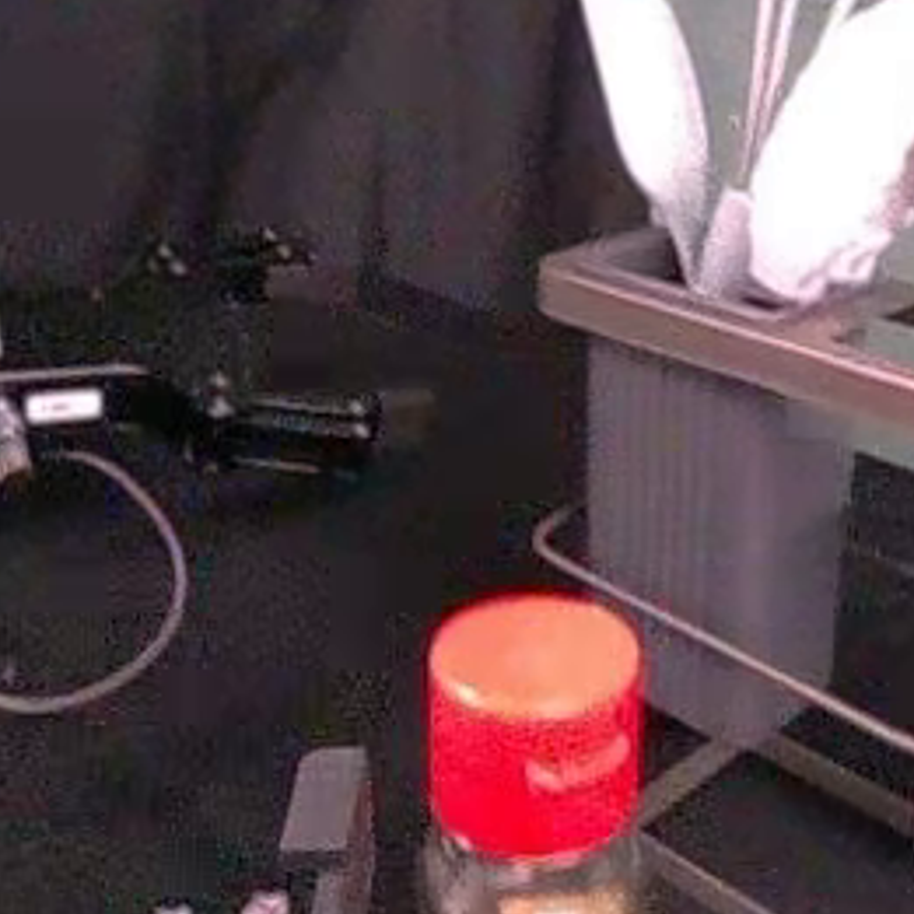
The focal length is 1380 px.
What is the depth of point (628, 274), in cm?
34.7
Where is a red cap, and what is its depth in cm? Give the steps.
Position in the image: (534, 677)
Edge pixels: (535, 597), (535, 856)
Apparent size = 856 - 597 = 259 px
Physical size: about 3.5 cm
Distance from the camera = focal length * physical size / apparent size = 1380 * 3.5 / 259 = 18.6 cm
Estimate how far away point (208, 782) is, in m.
0.41
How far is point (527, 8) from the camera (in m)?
0.98
